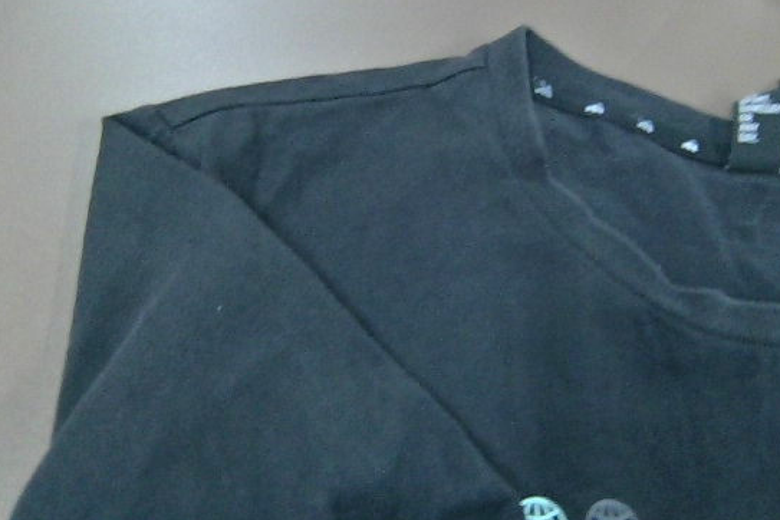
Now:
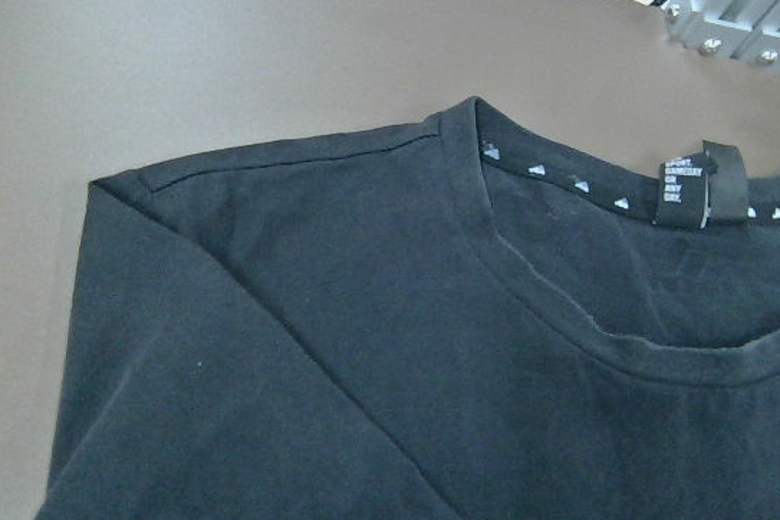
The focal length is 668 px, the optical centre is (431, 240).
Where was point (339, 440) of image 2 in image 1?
[375, 397]
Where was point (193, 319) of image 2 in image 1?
[213, 262]
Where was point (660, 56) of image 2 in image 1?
out of view
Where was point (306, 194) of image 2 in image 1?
[338, 132]
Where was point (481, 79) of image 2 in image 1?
[529, 13]
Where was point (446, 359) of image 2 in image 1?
[494, 312]
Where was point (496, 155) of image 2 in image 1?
[548, 93]
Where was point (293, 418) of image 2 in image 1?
[323, 372]
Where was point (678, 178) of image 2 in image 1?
[755, 116]
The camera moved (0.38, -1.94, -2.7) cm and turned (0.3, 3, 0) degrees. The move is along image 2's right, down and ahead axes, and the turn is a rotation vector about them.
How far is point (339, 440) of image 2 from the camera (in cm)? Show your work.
In image 1: (375, 397)
Lens distortion: small
Without the rotation = (375, 397) rotated by (-0.3, -3, 0) degrees = (339, 402)
Shift in y = 402 - 440 = -38 px
Pixels from centre = 402 - 240 = 162 px
Depth = (focal length × move down - pixels from centre × move ahead) / shift = (668 × (-1.94) - 162 × (-2.7)) / (-38) = (-1295.92 - (-437.4)) / (-38) = -858.52 / (-38) = 22.6 cm
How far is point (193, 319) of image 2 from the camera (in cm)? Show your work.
In image 1: (213, 262)
Lens distortion: small
Without the rotation = (213, 262) rotated by (-0.3, -3, 0) degrees = (174, 266)
Shift in y = 266 - 319 = -53 px
Pixels from centre = 266 - 240 = 26 px
Depth = (focal length × move down - pixels from centre × move ahead) / shift = (668 × (-1.94) - 26 × (-2.7)) / (-53) = (-1295.92 - (-70.2)) / (-53) = -1225.72 / (-53) = 23.1 cm
